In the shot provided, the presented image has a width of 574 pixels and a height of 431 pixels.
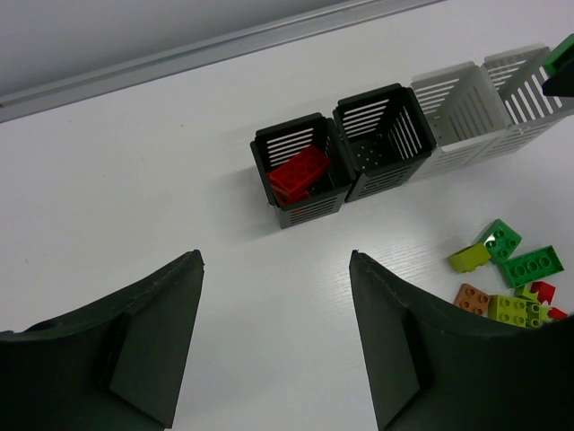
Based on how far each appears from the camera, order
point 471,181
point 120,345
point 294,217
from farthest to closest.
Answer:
point 471,181 → point 294,217 → point 120,345

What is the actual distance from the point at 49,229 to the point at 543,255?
596 millimetres

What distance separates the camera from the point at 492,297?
397mm

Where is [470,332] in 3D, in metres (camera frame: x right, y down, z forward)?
(0.033, 0.021, 0.063)

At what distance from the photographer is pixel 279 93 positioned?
0.47 m

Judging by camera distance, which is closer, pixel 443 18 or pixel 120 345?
pixel 120 345

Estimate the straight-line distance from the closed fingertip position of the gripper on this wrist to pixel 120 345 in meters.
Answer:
0.08

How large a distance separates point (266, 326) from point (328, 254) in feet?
0.36

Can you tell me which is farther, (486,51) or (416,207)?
(486,51)

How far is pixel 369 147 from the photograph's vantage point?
1.482 feet

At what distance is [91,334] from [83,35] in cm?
51.1

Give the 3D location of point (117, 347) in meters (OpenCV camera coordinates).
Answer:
(-0.039, 0.029, 0.078)

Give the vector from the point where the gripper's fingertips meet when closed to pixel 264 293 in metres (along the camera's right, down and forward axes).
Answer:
(-0.024, 0.072, 0.262)

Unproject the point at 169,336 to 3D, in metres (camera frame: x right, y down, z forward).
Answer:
(-0.038, 0.038, 0.110)

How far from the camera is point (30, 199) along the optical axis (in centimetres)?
44.1

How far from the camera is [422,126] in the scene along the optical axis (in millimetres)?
343

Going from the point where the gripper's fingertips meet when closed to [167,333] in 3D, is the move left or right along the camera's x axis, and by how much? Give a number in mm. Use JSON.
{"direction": "left", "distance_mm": 31}

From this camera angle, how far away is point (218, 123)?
46.4 cm

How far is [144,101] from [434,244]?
0.42m

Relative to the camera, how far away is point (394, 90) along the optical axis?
0.35 m

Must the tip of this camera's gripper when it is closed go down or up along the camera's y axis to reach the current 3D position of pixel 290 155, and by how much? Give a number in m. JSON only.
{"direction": "up", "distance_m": 0.089}

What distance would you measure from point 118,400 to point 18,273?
448mm

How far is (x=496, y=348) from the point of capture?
4.6 cm

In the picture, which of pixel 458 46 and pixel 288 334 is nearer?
pixel 288 334

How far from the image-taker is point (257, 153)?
1.111 ft

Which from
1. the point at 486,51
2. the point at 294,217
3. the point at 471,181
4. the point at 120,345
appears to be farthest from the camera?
the point at 486,51

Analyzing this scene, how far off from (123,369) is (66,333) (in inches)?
0.79
